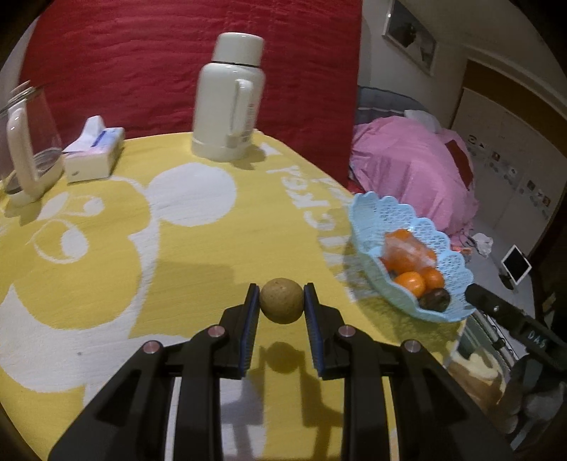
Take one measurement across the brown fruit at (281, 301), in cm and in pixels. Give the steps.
Physical size ≈ 2.6 cm
Edge pixels: (281, 277), (281, 324)
Size in pixels = 324 - 277 = 47 px
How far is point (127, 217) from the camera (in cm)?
21.8
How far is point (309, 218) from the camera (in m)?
0.30
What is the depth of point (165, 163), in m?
0.33
